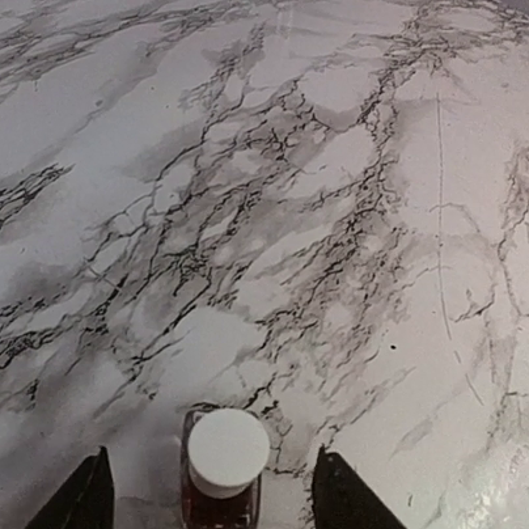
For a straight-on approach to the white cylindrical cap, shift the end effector zero centimetres right and two centimetres up.
